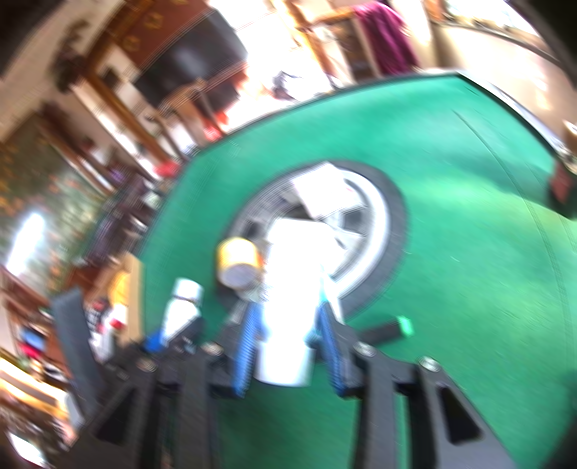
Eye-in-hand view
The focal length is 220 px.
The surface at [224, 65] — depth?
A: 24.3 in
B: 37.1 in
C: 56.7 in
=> C
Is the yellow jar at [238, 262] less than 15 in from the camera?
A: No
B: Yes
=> B
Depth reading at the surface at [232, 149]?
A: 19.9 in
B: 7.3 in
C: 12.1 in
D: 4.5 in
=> A
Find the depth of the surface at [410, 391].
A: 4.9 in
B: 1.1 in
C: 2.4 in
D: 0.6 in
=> C
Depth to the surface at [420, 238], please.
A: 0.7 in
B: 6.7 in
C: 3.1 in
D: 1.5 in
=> B
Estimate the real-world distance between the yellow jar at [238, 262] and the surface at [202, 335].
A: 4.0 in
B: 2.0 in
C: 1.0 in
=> A
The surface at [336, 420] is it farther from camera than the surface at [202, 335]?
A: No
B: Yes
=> A
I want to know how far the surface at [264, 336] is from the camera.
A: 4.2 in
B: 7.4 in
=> A
